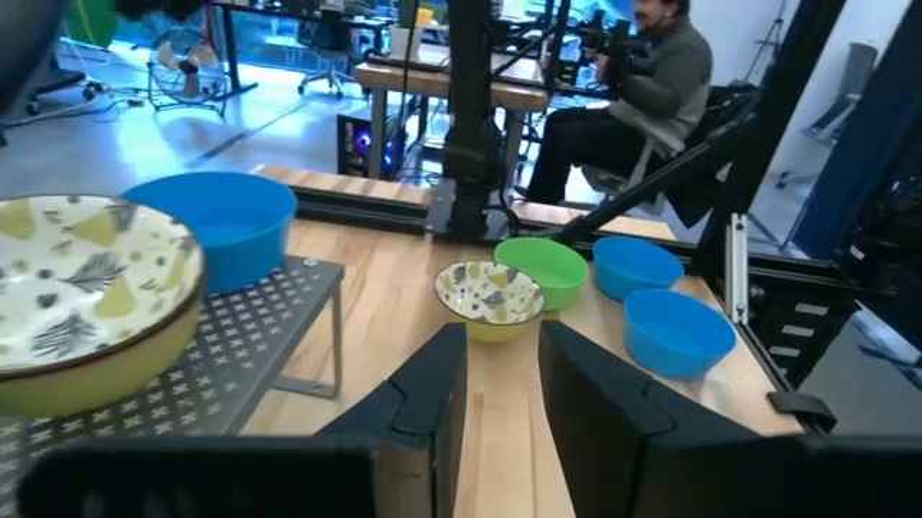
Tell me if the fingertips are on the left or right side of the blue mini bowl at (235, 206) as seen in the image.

right

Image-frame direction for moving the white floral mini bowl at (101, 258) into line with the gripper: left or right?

right

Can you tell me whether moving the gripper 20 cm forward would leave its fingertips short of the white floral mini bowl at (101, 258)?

No

